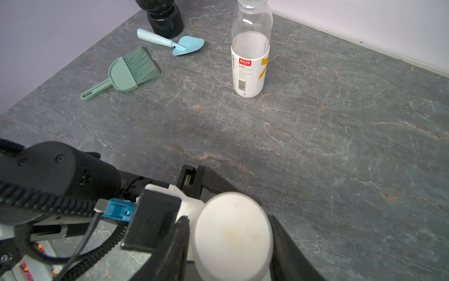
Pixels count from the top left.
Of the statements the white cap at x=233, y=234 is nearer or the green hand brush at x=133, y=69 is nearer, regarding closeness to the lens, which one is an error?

The green hand brush is nearer.

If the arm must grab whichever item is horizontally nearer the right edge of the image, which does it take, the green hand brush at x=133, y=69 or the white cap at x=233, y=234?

The white cap.

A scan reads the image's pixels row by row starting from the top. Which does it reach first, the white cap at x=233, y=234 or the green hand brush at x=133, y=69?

The green hand brush.

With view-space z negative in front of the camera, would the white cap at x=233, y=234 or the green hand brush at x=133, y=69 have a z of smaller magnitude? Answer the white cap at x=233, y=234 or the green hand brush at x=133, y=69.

The white cap.

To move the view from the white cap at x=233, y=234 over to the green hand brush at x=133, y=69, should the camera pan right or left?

Left.

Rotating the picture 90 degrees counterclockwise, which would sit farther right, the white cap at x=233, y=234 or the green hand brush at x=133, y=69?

The white cap.

